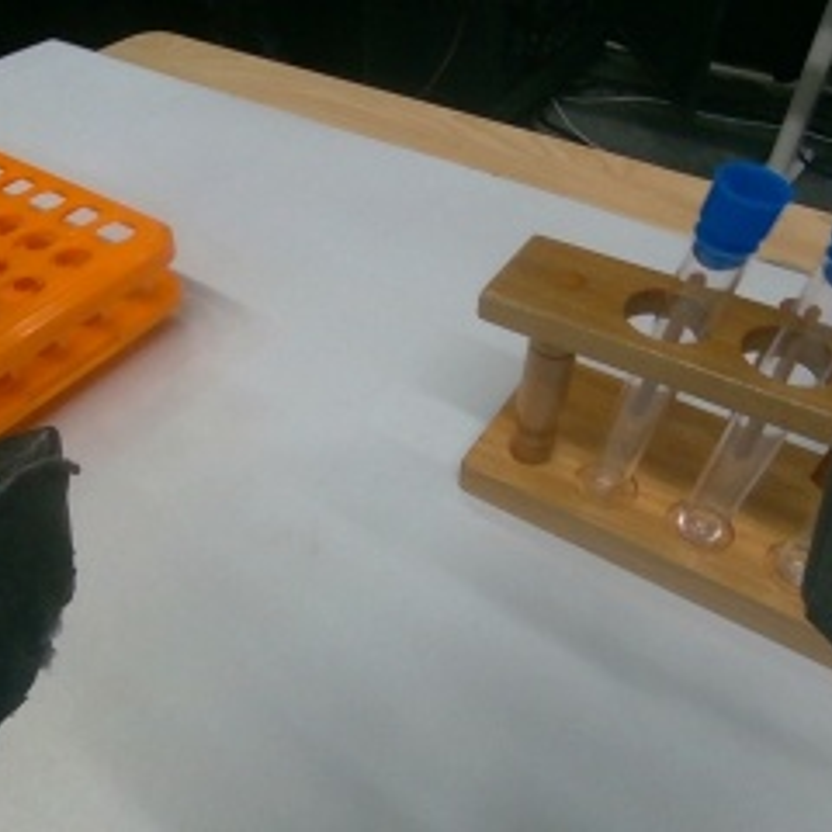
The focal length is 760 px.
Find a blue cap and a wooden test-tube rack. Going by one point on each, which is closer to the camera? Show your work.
Blue cap: at (750, 192), depth ≈ 15.8 cm
Wooden test-tube rack: at (566, 296), depth ≈ 19.8 cm
Depths: 15.8 < 19.8
Closer to the camera: blue cap
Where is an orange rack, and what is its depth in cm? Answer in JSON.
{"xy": [36, 275], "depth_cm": 28.1}
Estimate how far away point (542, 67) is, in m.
1.756
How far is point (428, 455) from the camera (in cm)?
27.4
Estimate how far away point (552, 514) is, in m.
0.242
